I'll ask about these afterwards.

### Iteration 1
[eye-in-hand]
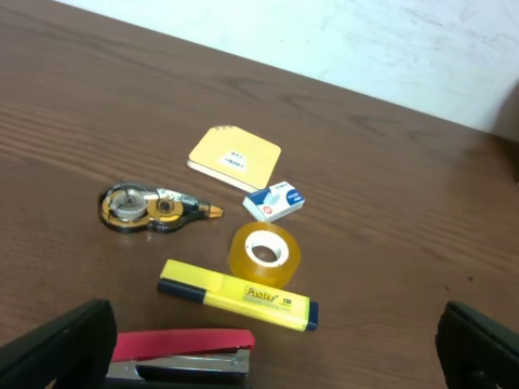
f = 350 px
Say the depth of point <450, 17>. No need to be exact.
around 521 millimeters
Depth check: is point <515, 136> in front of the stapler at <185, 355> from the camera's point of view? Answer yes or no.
no
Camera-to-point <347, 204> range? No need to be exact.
around 375 millimeters
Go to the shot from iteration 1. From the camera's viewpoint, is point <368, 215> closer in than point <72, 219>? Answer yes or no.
no

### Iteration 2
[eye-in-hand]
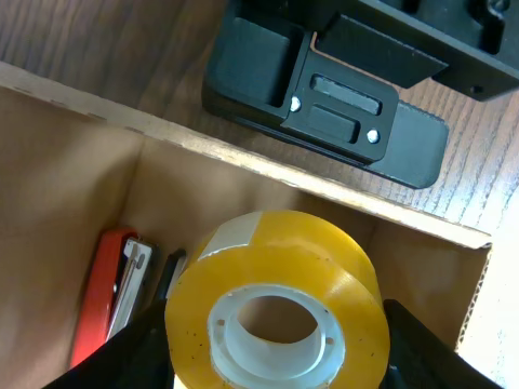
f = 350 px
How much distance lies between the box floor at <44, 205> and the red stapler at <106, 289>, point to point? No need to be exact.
around 58 millimeters
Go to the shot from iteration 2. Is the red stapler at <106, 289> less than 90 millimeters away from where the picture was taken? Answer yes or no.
no

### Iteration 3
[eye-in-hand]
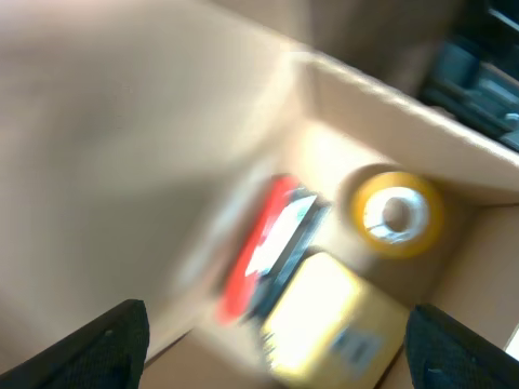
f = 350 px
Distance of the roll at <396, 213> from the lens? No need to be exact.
around 240 millimeters
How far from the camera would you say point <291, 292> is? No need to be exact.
around 239 millimeters

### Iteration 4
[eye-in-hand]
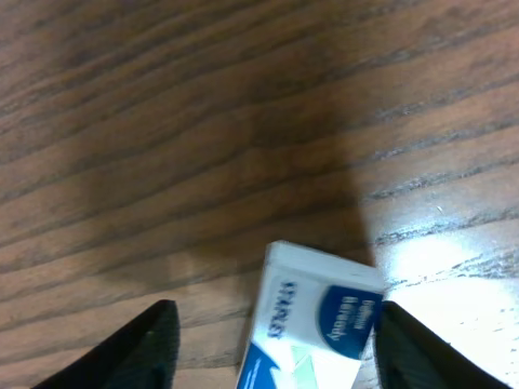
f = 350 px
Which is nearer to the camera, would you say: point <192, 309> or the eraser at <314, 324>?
the eraser at <314, 324>
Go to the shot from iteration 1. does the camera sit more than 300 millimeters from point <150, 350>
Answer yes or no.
no
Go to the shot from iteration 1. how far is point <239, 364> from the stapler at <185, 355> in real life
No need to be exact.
around 33 millimeters

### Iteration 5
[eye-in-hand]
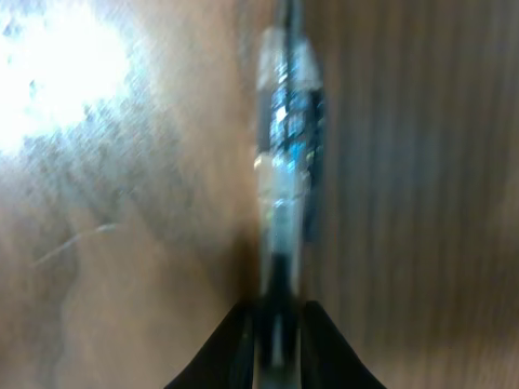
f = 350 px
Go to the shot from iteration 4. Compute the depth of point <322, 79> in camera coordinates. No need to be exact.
around 86 millimeters
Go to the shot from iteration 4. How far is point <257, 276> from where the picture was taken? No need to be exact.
around 103 millimeters

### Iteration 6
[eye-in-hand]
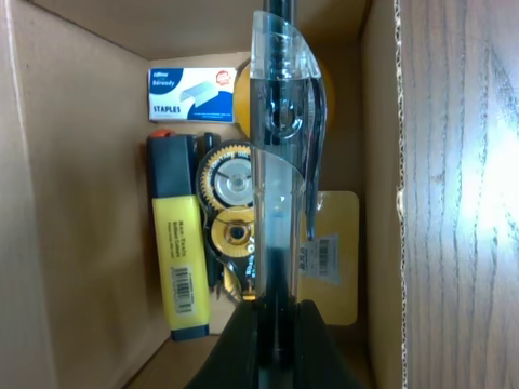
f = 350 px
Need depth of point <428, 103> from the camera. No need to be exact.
around 193 millimeters
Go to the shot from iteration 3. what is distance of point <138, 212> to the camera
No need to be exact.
around 175 millimeters
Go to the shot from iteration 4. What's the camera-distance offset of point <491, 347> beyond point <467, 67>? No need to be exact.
around 21 millimeters
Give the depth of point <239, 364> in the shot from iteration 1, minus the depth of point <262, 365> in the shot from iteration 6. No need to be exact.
134 millimeters
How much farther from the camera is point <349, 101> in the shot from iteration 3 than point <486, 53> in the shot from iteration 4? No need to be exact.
102 millimeters
